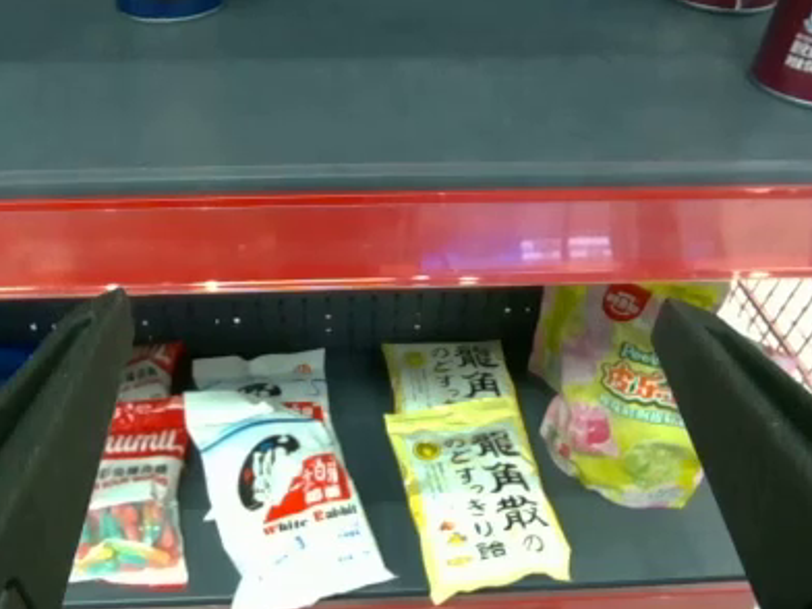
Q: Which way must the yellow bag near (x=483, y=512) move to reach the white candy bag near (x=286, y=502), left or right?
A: left
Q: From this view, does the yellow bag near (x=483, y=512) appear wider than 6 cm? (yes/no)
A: yes
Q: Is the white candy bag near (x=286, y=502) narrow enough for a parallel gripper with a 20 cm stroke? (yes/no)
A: yes
